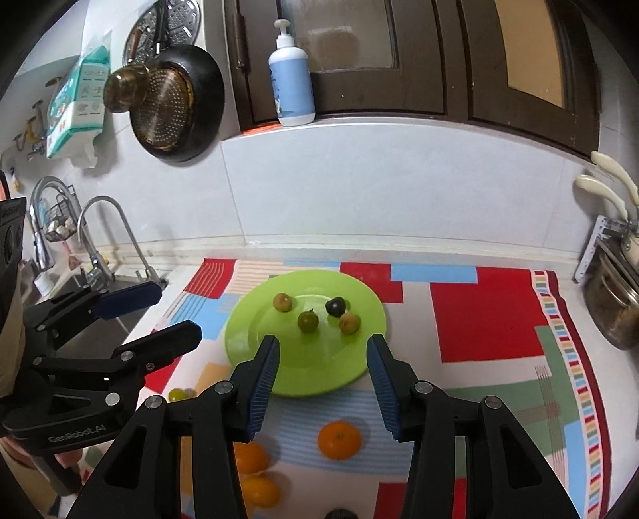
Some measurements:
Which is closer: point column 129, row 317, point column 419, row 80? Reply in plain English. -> Closer: point column 419, row 80
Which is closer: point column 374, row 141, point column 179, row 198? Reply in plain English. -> Closer: point column 374, row 141
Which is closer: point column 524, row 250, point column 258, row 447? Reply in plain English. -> Closer: point column 258, row 447
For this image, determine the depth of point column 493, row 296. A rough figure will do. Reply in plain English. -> It's roughly 0.33 m from the lens.
